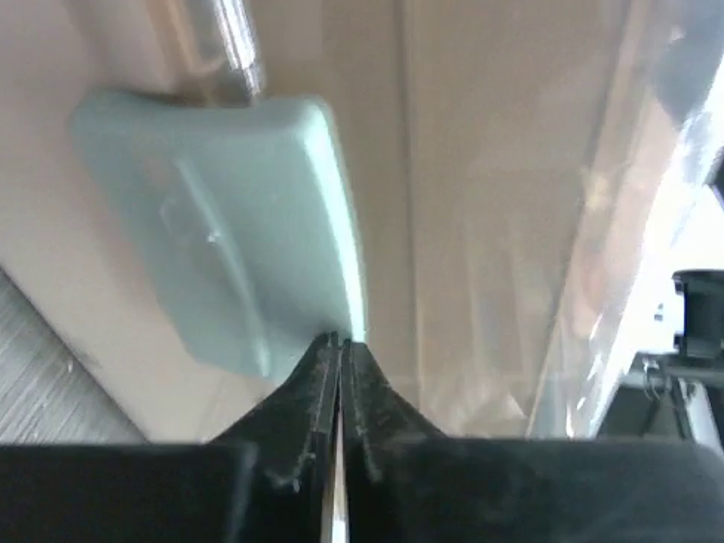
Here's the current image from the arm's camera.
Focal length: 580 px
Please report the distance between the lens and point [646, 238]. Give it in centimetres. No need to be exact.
roughly 14 cm
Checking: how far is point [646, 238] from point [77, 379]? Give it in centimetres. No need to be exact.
roughly 23 cm
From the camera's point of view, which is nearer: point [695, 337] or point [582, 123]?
point [582, 123]
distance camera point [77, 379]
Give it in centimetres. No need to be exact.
roughly 25 cm
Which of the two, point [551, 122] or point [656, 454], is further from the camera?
point [551, 122]
